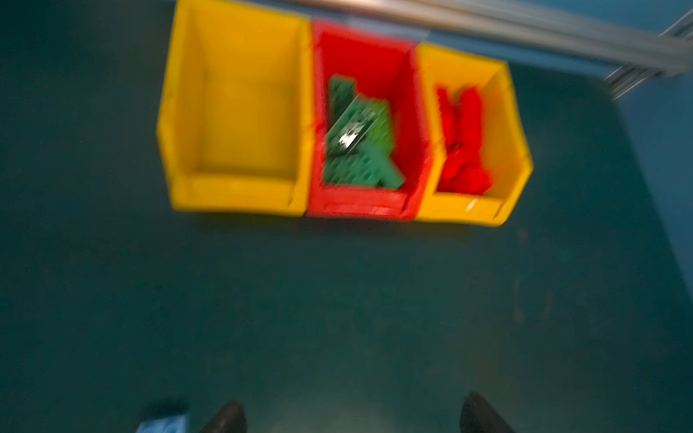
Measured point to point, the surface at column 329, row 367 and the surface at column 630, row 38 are twenty-four inches apart.
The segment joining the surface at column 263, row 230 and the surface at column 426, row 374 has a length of nine inches.
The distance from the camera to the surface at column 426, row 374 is twelve inches.
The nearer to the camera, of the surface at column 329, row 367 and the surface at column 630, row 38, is the surface at column 329, row 367.
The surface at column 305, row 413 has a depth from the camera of ten inches.
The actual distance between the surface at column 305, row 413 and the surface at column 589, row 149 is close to twenty-three inches.
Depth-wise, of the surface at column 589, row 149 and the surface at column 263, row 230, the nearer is the surface at column 263, row 230.
